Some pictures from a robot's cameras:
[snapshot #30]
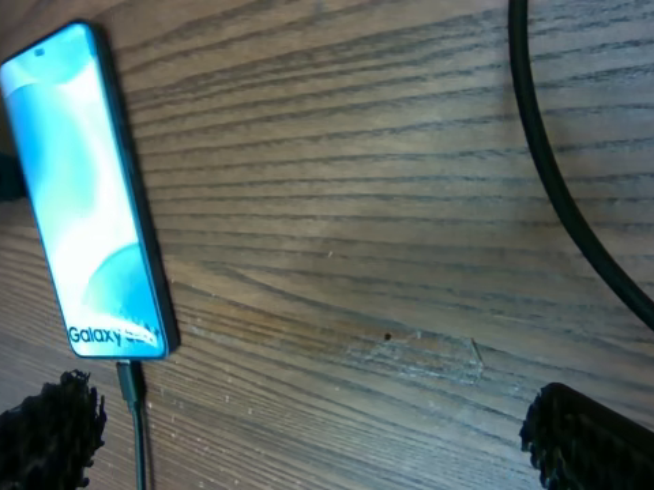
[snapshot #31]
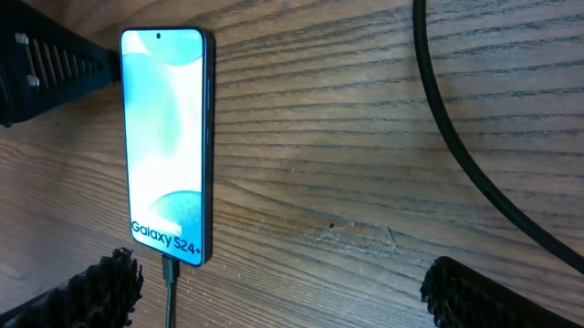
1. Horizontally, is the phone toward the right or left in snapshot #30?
Left.
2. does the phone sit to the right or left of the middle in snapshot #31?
Left.
